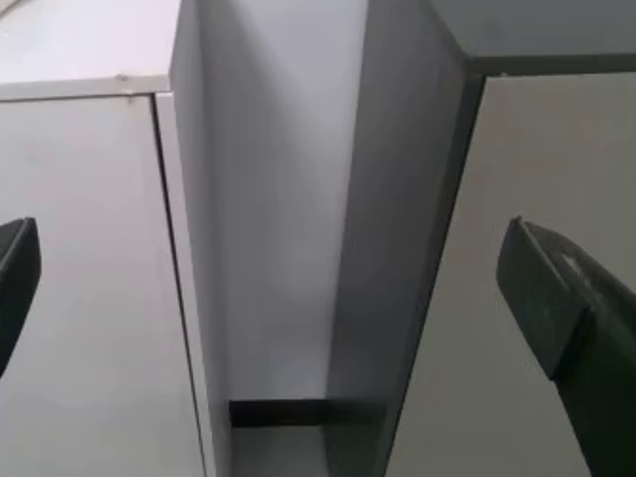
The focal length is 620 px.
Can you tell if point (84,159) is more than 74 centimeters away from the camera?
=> No
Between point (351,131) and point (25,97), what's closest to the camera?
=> Point (25,97)
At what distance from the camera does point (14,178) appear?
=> 40.8 centimeters
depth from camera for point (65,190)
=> 42.2 centimeters
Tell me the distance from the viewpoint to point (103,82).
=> 38.0 centimeters
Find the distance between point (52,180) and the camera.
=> 41.5 centimeters
